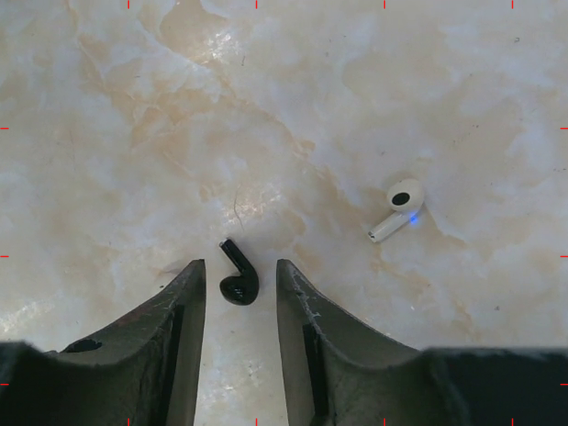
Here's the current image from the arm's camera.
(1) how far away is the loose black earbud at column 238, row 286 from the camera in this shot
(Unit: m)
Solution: 0.187m from the camera.
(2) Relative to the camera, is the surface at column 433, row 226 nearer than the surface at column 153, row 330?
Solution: No
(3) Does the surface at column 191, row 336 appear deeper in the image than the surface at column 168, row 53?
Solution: No
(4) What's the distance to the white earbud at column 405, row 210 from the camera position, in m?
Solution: Roughly 0.175m.
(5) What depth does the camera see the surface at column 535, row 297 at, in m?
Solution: Its depth is about 0.183m.
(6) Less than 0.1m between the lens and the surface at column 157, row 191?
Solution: No
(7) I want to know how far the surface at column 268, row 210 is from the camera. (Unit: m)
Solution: Roughly 0.187m.
